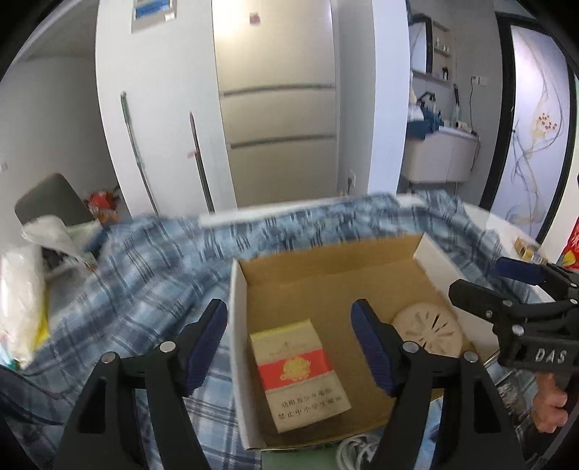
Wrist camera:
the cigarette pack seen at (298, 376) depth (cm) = 14.7
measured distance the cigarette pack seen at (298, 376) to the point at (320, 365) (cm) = 2.0
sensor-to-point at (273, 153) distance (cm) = 96.7
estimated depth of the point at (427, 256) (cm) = 25.1
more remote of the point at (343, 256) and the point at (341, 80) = point at (341, 80)
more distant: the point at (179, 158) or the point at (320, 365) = point at (179, 158)
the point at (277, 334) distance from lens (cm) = 17.8
